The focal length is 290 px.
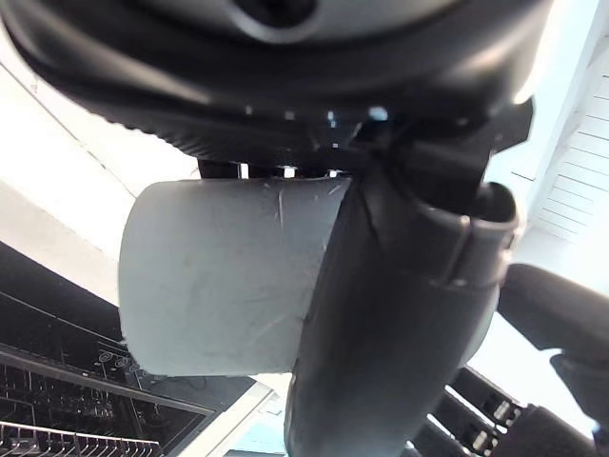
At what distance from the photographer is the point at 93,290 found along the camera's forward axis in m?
0.292

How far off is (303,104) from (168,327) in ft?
0.226

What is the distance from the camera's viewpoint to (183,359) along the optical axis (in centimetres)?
8.1

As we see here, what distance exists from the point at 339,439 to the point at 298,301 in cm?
3.6

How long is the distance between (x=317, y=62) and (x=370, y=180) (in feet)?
0.067

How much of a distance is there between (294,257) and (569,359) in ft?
0.300

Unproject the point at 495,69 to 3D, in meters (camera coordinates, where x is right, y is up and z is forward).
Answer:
(0.026, 0.024, 0.042)

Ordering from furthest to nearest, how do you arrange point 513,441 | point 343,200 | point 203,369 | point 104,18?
1. point 513,441
2. point 203,369
3. point 343,200
4. point 104,18

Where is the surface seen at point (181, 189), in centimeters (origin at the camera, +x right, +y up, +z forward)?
(-4.2, 1.5, 8.9)

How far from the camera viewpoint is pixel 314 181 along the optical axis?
0.284 feet

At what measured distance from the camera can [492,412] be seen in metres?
0.152

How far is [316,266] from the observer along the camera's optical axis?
0.253 feet

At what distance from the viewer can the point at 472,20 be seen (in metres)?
0.038

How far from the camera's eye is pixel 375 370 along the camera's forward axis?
0.062 m

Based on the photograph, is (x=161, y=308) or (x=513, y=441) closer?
(x=161, y=308)

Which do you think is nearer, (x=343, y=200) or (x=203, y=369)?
(x=343, y=200)

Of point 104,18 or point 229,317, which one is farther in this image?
point 229,317

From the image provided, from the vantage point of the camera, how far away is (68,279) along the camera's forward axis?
0.895 ft

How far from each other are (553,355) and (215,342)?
109mm

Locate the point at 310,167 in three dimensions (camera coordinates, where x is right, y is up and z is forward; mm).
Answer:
(-1, 18, 74)

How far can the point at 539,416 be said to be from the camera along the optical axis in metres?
0.141

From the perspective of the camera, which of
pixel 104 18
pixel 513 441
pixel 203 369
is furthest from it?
pixel 513 441

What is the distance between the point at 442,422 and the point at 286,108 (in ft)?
0.621
